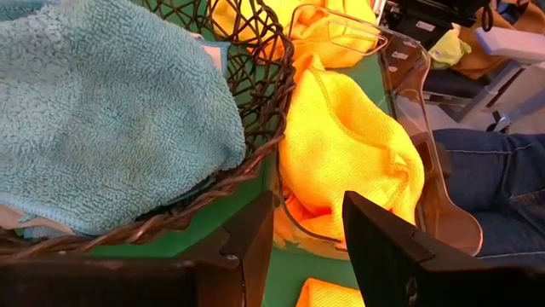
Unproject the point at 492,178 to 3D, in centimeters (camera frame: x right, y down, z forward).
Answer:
(39.0, 4.0, 48.8)

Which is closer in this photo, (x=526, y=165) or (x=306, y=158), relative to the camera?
(x=306, y=158)

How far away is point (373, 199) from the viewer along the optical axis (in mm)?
177

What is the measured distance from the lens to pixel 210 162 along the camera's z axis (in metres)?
0.194

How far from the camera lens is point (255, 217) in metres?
0.079

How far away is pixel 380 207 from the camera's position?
8.7 cm

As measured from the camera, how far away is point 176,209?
17.9cm

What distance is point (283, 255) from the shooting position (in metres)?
0.270

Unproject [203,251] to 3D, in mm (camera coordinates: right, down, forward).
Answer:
(-16, 21, 61)

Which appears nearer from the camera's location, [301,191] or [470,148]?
[301,191]

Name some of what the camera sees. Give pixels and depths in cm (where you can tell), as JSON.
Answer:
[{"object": "black wire bowl", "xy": [271, 51]}, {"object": "teal towel", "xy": [111, 112], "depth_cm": 15.9}]

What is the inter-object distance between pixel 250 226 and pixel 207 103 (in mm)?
115

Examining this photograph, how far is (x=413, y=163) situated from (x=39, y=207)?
24.5 centimetres

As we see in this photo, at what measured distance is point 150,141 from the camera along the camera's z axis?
6.54 inches

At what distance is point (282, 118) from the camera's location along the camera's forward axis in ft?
0.706

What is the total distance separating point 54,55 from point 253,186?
0.647ft

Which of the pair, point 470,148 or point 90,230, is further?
point 470,148

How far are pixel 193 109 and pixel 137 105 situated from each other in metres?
0.032
